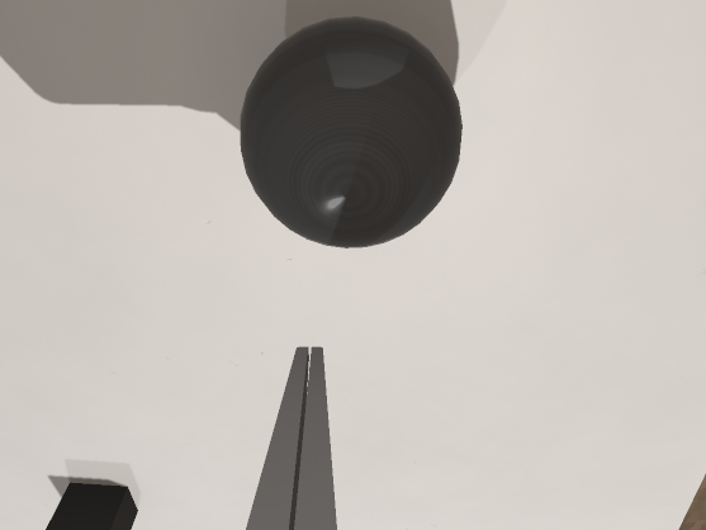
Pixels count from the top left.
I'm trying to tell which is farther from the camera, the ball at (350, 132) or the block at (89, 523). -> The block is further.
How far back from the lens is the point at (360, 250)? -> That's 20.0 cm.
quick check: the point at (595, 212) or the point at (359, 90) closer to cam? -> The point at (359, 90) is closer.
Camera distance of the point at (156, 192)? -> The depth is 18.1 cm.
